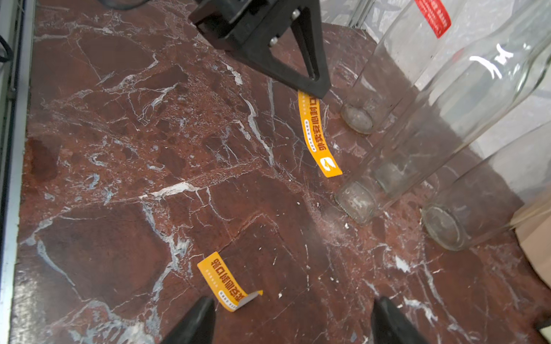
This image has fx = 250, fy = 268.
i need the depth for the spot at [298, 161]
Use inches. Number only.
13.0
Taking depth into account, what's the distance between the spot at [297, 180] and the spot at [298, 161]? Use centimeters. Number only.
2.9
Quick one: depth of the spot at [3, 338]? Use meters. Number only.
0.170
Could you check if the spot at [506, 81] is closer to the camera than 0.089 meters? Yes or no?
no
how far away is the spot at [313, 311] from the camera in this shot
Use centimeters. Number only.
23.1
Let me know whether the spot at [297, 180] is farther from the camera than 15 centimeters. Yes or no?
yes
